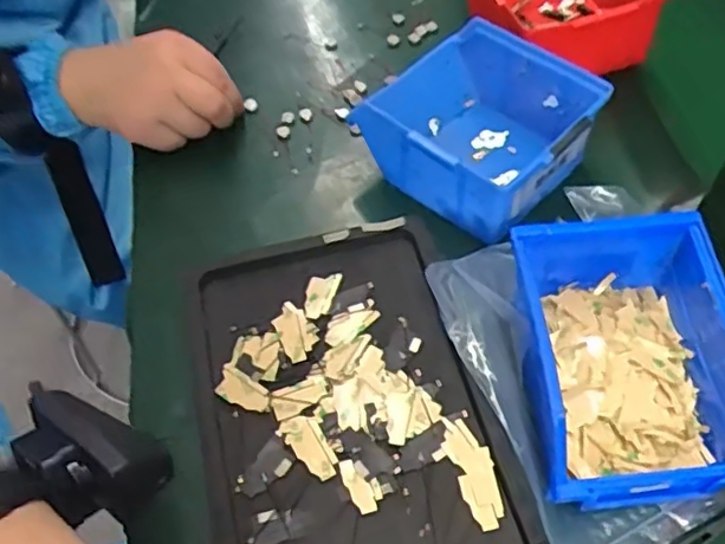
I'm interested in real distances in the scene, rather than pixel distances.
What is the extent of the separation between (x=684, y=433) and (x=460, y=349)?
5.02 inches

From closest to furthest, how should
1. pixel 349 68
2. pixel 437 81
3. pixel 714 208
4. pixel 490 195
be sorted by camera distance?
pixel 714 208 < pixel 490 195 < pixel 437 81 < pixel 349 68

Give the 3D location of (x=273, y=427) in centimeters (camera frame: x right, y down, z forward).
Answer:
(-4.9, 8.6, 38.3)

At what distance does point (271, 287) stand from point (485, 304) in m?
0.135

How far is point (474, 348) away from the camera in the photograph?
1.255ft

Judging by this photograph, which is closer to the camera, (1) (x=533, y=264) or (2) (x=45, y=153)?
(1) (x=533, y=264)

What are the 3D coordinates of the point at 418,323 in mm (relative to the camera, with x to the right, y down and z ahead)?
(34, 31, 418)

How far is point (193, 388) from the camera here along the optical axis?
409mm

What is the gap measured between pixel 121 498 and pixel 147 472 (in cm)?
1.5

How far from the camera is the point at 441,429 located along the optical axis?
1.228 ft

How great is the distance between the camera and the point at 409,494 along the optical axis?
13.98 inches

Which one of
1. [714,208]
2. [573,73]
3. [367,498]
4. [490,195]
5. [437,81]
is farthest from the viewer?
[437,81]

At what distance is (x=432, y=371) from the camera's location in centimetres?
39.6

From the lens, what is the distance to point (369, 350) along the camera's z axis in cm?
40.5

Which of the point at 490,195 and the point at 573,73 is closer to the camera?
the point at 490,195

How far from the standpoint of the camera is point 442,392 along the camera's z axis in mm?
388

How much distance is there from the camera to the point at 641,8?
0.521m

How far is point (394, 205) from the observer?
51.6cm

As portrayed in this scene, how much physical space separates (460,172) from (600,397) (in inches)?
6.28

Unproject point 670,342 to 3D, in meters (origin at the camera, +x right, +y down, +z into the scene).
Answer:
(0.175, 0.040, 0.383)

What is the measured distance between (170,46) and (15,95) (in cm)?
11.2

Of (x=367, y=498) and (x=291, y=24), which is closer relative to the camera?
(x=367, y=498)

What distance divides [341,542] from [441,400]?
0.094 metres
